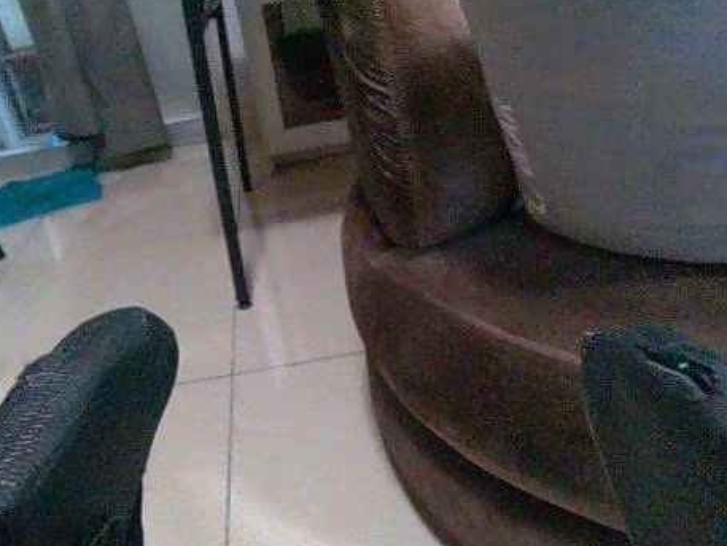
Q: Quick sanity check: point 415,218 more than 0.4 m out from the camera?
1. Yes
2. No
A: 1
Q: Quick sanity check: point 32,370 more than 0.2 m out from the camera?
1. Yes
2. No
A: 2
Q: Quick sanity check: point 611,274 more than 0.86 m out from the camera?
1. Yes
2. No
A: 2
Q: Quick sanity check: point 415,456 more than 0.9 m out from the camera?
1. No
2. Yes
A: 1
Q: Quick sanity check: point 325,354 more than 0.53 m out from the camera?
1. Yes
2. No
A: 1
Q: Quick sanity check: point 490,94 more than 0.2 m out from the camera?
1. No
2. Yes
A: 2
